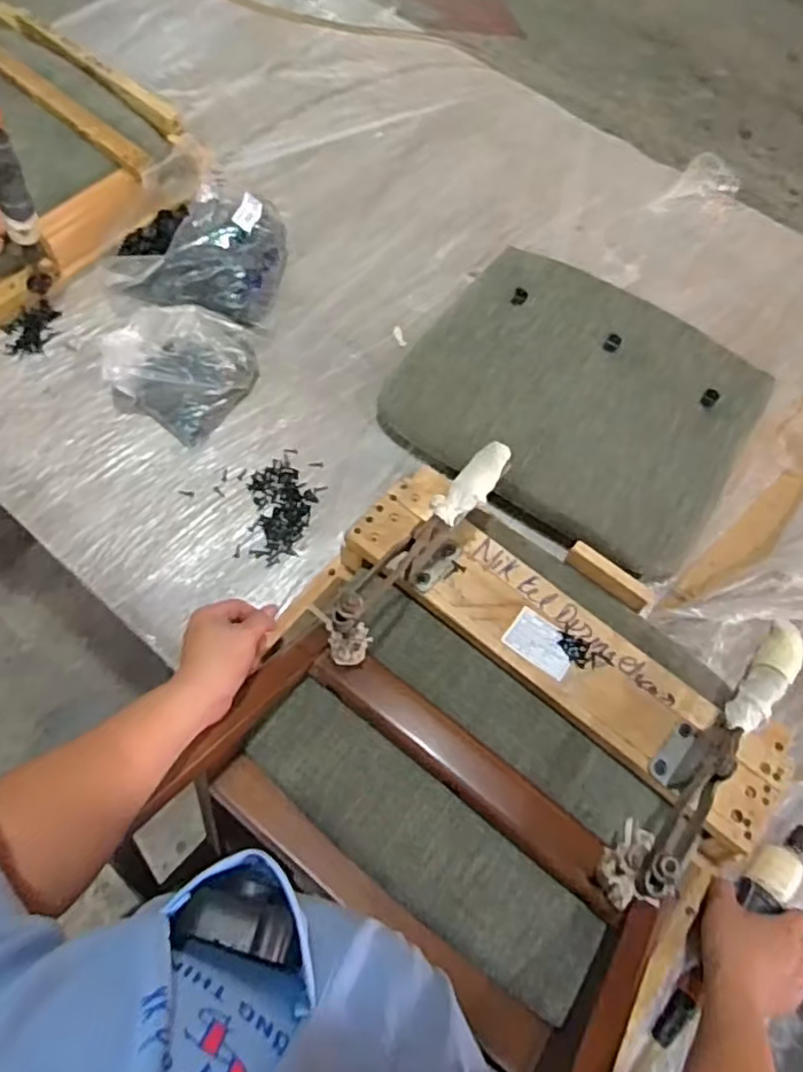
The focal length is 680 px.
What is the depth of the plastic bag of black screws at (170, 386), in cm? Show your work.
Edges: (101, 374), (258, 374)
Actual span ~ 20.6 cm
Span in the image = 258 - 101 = 157 px
Depth = focal length * actual span / span in the image = 680 * 20.6 / 157 = 89.2 cm
